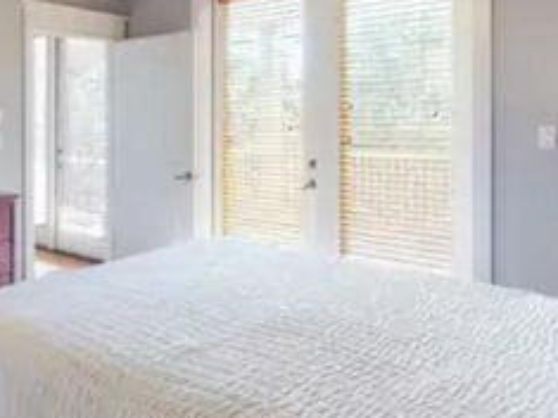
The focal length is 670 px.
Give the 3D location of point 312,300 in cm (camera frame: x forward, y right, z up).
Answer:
(217, 8, -27)

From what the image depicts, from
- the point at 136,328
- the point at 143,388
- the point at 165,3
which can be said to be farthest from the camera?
the point at 165,3

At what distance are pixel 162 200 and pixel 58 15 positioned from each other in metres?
1.56

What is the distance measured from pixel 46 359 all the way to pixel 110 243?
3.77 meters

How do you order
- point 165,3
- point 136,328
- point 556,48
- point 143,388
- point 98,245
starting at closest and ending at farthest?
1. point 143,388
2. point 136,328
3. point 556,48
4. point 165,3
5. point 98,245

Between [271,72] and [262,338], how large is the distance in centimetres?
290

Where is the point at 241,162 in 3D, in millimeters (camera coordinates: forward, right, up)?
(4635, -282, 321)

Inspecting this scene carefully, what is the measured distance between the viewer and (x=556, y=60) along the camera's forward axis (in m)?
3.52

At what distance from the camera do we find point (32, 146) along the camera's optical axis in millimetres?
4458

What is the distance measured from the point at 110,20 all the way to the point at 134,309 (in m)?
3.60

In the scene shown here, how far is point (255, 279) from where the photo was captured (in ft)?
7.81

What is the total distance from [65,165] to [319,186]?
2850mm

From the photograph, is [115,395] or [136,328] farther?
[136,328]

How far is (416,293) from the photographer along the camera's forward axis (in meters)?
2.36

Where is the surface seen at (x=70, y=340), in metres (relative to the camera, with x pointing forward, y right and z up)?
(1.65, -0.52, -0.33)

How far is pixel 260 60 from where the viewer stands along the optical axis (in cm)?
447

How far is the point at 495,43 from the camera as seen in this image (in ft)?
12.0

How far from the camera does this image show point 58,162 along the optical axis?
19.9ft

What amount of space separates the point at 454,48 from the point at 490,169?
2.13 ft

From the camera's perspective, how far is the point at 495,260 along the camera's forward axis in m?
3.80

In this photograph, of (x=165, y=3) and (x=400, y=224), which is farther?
(x=165, y=3)

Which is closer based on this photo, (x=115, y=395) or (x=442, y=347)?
(x=115, y=395)

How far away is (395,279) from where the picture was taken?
2513 mm
